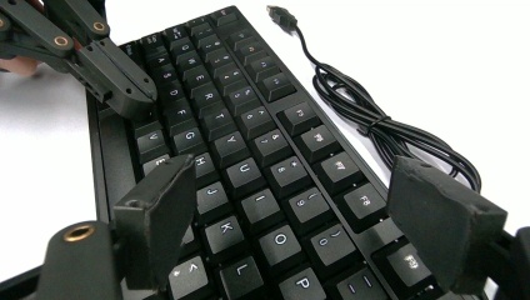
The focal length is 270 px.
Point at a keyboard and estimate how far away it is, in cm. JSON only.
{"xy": [293, 236], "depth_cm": 11.2}
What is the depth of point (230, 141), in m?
0.14
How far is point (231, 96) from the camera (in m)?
0.16
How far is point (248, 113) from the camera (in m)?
0.15
